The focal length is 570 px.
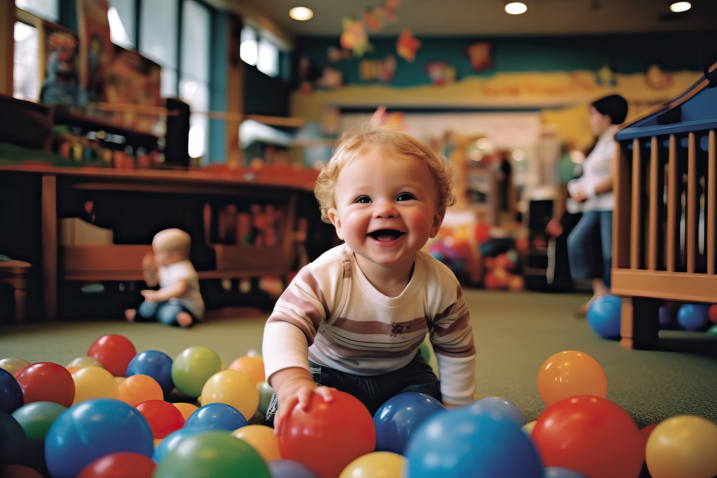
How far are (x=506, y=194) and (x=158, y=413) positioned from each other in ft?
16.0

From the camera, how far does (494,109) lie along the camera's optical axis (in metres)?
6.70

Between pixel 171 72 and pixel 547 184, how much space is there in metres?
3.98

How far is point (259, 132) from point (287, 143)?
0.37 meters

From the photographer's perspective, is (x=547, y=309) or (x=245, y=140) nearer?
(x=547, y=309)

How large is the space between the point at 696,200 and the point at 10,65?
3245 millimetres

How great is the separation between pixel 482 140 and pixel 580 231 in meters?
3.84

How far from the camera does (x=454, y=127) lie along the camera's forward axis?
6.80 meters

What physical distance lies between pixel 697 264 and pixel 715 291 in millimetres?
125

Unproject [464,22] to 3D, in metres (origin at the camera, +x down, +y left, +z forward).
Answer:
(-2.40, -1.18, 6.34)

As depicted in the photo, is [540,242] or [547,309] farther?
[540,242]

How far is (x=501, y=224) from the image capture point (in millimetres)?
5379

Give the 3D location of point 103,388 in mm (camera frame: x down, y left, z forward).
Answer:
(291, 497, 1115)

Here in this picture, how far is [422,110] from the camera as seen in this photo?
6.91 m

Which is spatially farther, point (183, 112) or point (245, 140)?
point (245, 140)

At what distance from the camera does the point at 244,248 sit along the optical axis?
9.42 ft

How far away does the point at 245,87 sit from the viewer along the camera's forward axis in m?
6.33

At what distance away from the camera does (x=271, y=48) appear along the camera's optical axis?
22.7 ft

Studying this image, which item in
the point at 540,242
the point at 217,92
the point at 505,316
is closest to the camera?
the point at 505,316

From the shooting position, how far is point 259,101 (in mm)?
6586

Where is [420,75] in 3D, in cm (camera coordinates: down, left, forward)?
(-196, -74, 688)

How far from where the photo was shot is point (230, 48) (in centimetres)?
592

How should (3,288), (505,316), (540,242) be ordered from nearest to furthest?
(3,288), (505,316), (540,242)
